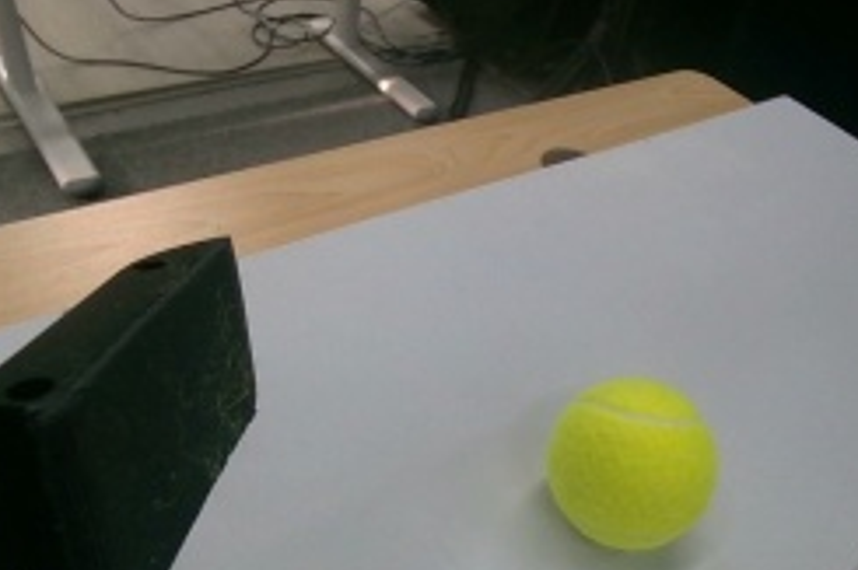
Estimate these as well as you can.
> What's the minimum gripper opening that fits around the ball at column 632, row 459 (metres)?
Just about 0.065 metres.
